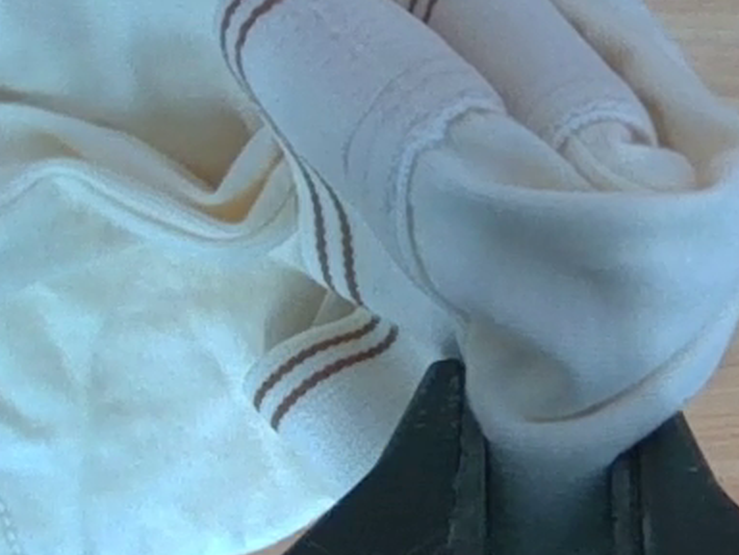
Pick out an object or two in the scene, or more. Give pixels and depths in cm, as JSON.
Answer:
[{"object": "underwear", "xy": [20, 214], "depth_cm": 15.1}]

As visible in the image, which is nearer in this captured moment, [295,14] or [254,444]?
[295,14]

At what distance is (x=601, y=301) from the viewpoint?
10.8cm

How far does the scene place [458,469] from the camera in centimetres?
11.0

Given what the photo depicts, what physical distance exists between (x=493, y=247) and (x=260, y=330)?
60mm

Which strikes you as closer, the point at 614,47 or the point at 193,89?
the point at 614,47

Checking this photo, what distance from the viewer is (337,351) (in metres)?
0.155

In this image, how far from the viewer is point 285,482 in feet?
0.566

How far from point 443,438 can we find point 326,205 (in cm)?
3.3

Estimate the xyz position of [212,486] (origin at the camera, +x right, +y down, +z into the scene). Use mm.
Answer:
(-21, 28, 175)

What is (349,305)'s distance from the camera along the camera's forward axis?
15.6cm

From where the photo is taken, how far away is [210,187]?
150mm

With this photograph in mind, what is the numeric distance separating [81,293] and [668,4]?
8.4cm

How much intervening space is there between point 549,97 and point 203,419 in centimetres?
7.7

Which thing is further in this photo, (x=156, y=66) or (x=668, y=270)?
(x=156, y=66)

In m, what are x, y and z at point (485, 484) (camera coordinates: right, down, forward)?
(0.010, 0.018, 0.109)

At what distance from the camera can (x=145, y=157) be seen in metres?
0.148

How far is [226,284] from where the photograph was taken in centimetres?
16.0
